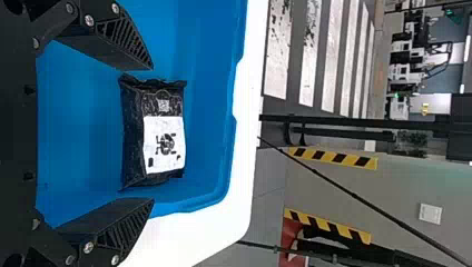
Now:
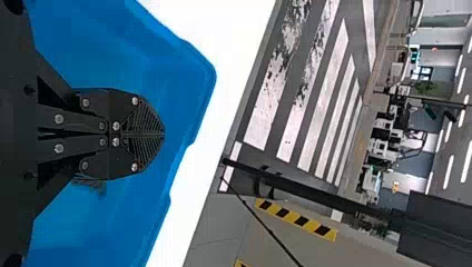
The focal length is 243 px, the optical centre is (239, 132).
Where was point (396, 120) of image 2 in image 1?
[415, 39]
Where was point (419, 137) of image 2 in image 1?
[443, 50]
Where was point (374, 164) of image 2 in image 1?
[398, 90]
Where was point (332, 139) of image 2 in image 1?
[350, 74]
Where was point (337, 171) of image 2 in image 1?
[362, 106]
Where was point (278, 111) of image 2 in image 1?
[291, 56]
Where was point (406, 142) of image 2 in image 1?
[430, 59]
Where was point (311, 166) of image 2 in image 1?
[334, 106]
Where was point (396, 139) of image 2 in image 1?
[418, 59]
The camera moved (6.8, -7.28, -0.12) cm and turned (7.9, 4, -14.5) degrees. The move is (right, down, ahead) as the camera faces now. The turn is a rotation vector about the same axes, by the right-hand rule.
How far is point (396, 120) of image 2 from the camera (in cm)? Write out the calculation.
Match in image 1: (415, 39)
Lens distortion: small
Without the rotation = (415, 39) rotated by (-7.9, -4, 14.5) degrees = (398, 119)
Parallax in x = 398 - 396 = 2 px, too small to triangulate
Depth ≈ 873.4 cm
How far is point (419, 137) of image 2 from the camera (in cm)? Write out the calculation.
Match in image 1: (443, 50)
Lens distortion: small
Without the rotation = (443, 50) rotated by (-7.9, -4, 14.5) degrees = (421, 136)
Parallax in x = 421 - 419 = 2 px, too small to triangulate
Depth ≈ 910.5 cm
